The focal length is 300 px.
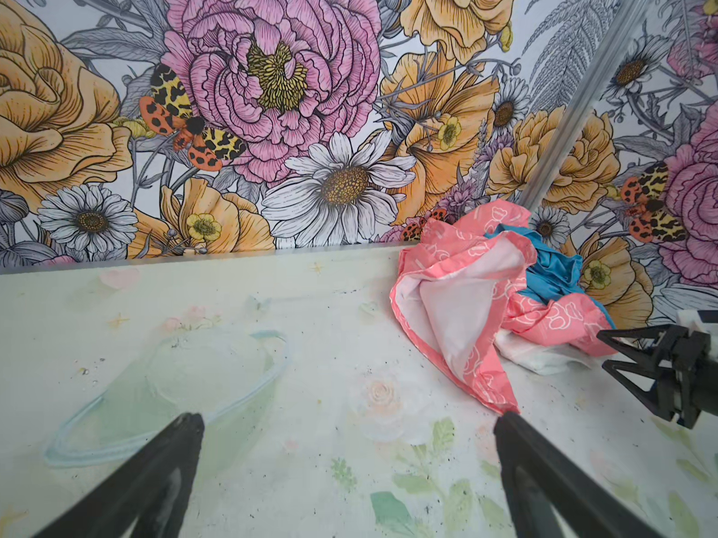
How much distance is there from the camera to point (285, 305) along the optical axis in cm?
51.4

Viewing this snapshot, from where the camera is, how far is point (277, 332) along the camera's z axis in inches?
18.50

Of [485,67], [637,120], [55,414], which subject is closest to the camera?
[55,414]

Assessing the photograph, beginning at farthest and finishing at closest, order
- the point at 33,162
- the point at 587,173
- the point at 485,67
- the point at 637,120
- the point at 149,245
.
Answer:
the point at 587,173
the point at 637,120
the point at 485,67
the point at 149,245
the point at 33,162

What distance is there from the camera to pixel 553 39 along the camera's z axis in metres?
0.627

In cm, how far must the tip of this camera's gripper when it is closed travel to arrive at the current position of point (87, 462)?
36.4

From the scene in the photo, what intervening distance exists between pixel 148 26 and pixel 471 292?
0.557m

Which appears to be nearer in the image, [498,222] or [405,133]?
[405,133]

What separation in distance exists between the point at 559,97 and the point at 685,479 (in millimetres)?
710

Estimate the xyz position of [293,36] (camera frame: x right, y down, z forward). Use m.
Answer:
(-0.100, -0.333, 0.450)

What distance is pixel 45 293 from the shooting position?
0.430 metres

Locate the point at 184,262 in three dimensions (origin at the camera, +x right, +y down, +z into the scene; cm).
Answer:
(-32.0, -1.2, 54.3)

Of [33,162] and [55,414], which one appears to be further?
[33,162]

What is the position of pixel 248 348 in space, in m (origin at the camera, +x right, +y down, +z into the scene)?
(-0.161, 0.107, 0.437)

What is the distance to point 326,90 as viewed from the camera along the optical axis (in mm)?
511

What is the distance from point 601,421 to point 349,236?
540 millimetres

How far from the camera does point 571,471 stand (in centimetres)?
7.3

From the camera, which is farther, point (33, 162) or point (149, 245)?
point (149, 245)

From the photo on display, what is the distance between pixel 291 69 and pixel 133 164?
11.28 inches

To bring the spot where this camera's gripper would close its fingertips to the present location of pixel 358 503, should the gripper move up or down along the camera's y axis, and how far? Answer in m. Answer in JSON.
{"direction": "down", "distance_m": 0.183}

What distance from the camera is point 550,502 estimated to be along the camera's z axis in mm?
77

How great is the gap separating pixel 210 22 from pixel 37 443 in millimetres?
511

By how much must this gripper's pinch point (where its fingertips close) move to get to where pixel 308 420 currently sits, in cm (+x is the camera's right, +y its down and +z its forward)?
(-5.9, 12.8, 28.5)

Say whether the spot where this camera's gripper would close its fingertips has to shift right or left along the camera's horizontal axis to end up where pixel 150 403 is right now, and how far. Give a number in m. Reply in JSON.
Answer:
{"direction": "left", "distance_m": 0.243}

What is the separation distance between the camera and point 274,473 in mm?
330

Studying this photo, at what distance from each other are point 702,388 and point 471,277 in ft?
0.895

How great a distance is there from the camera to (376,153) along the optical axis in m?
0.616
